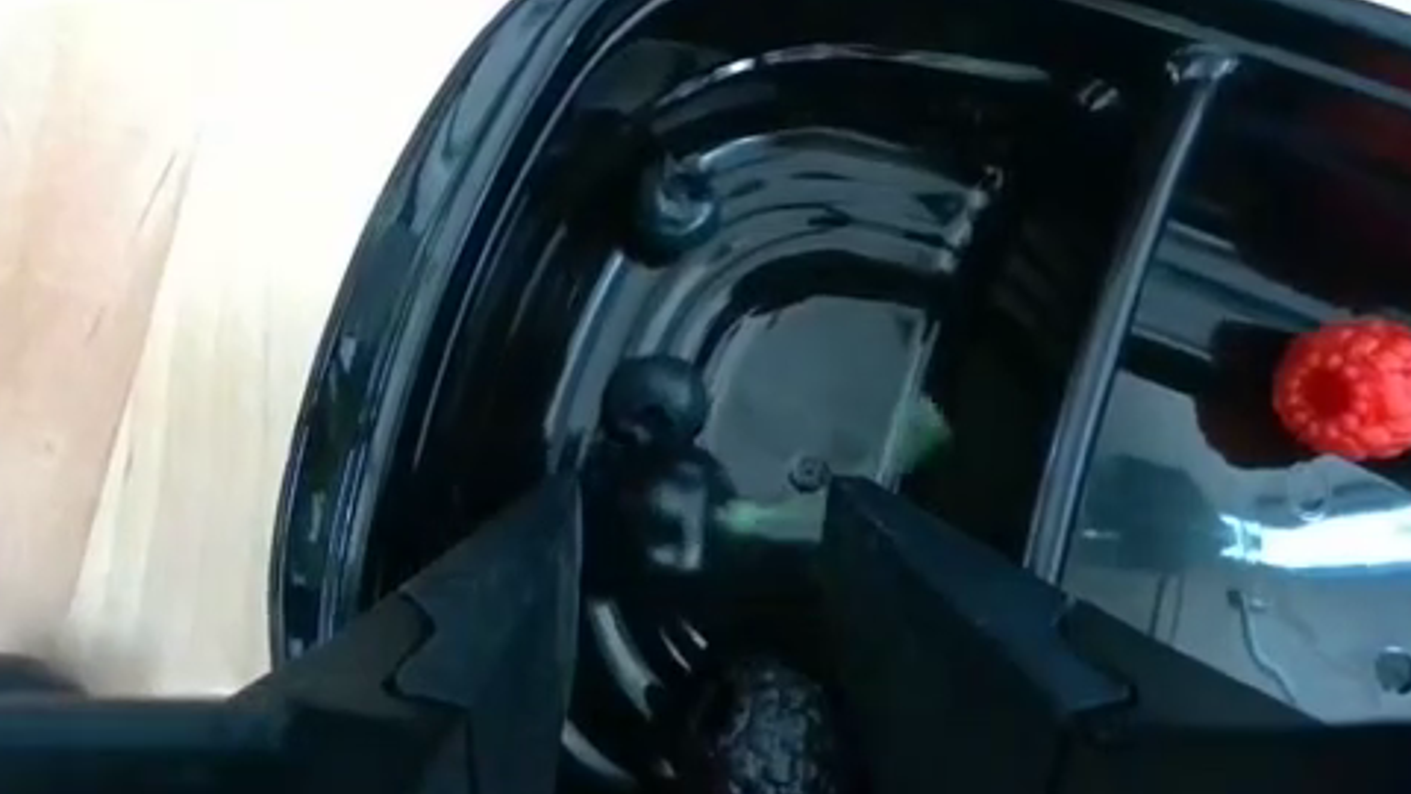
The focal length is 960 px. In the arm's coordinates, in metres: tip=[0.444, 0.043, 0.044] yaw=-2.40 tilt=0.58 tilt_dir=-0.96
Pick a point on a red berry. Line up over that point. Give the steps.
Red berry: at (1362, 389)
Going straight down, the gripper lands at: (670, 532)
Error right in the picture ~ 0.111 m
Error up in the picture ~ 0.022 m
Picture right, in the arm's axes = (cos(yaw), sin(yaw)) = (cos(-2.40), sin(-2.40)) = (-0.737, -0.675)
Picture up, in the arm's axes = (-sin(yaw), cos(yaw)) = (0.675, -0.737)
Move = error right * picture right + error up * picture up = 0.111 * (-0.737, -0.675) + 0.022 * (0.675, -0.737) = (-0.067, -0.091) m
Target = tip + move = (0.444, 0.043) + (-0.067, -0.091) = (0.377, -0.048) m
Length of the move = sqrt((-0.067)**2 + (-0.091)**2) = 0.113 m
Already lined up (within 0.02 m)? 0.113 >= 0.02, so no
